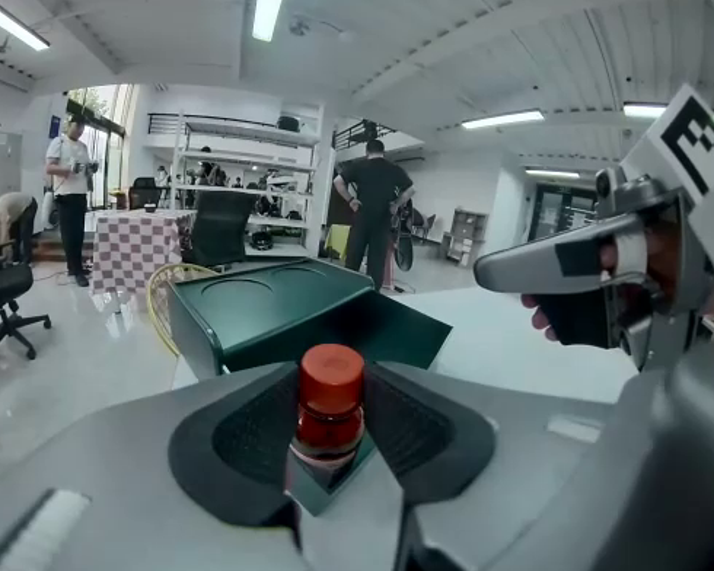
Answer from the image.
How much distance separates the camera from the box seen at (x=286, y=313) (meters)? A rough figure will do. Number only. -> 0.22
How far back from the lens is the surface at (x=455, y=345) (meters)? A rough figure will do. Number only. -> 0.37
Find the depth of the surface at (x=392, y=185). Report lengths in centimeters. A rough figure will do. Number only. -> 191
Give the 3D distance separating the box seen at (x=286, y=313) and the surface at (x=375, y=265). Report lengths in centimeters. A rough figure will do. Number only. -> 200
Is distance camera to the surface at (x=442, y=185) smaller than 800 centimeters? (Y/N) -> Y
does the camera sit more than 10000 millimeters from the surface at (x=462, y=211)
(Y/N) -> N
